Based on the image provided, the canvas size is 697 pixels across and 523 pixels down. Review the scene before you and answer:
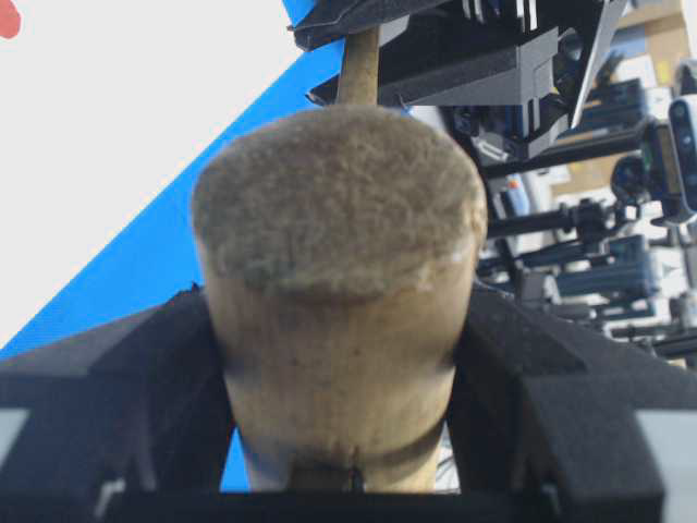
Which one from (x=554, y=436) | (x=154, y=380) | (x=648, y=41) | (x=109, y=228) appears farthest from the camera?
(x=648, y=41)

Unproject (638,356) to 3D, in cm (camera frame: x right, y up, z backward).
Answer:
(4.3, -1.3, -10.4)

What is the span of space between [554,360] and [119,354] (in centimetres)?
6.5

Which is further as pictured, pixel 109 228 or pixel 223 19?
pixel 223 19

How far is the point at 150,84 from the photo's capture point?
1.294 ft

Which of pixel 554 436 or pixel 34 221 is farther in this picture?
pixel 34 221

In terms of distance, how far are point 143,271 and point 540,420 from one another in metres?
0.32

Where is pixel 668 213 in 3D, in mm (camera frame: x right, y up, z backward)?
(236, 39, -511)

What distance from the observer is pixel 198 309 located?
0.13 meters

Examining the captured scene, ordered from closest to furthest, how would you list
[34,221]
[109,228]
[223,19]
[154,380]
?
[154,380] → [34,221] → [109,228] → [223,19]

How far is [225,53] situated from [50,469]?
0.41 metres

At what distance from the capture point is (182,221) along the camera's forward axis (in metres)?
0.41

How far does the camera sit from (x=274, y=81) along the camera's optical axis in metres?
0.51

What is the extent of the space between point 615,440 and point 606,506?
0.01m

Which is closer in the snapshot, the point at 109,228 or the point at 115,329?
the point at 115,329

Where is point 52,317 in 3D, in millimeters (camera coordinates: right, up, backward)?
(-133, -23, -321)

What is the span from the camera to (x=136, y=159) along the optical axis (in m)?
0.38

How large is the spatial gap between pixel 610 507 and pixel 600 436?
0.042 ft

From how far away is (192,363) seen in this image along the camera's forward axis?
117 mm

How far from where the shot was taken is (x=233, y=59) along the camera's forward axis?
0.47 meters

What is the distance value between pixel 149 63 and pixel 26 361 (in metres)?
0.33

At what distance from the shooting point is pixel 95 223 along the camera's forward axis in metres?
0.35

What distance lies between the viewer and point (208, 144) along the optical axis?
0.43 meters
